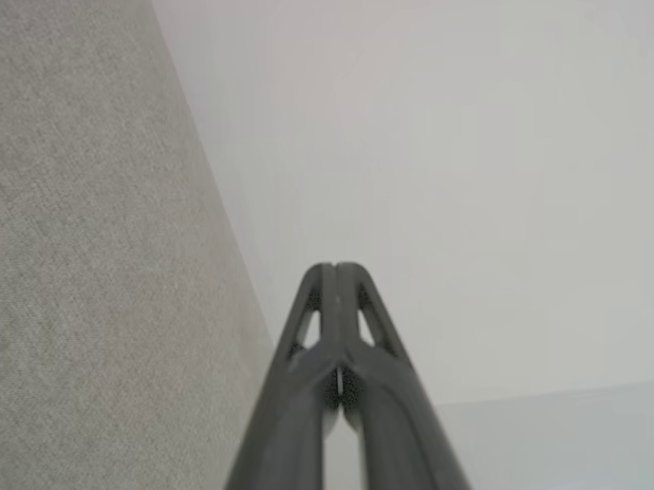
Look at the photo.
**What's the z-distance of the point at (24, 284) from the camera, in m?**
0.201 metres

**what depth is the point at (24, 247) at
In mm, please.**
202 millimetres

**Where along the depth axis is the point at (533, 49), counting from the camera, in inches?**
20.3 inches

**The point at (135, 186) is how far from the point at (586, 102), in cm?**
47.4 centimetres

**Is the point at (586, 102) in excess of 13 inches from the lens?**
Yes

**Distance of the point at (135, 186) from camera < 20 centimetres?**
No

